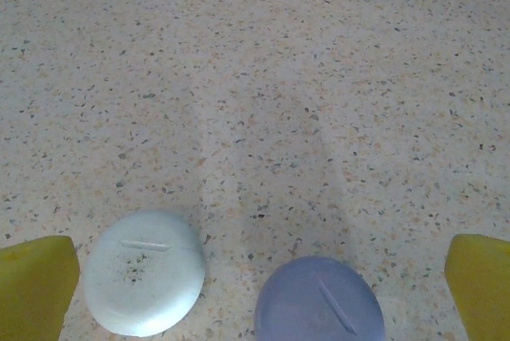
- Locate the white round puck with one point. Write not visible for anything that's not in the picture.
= <144, 284>
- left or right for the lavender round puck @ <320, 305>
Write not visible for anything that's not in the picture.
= right
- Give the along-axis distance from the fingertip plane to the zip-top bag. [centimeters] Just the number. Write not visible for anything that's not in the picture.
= not visible
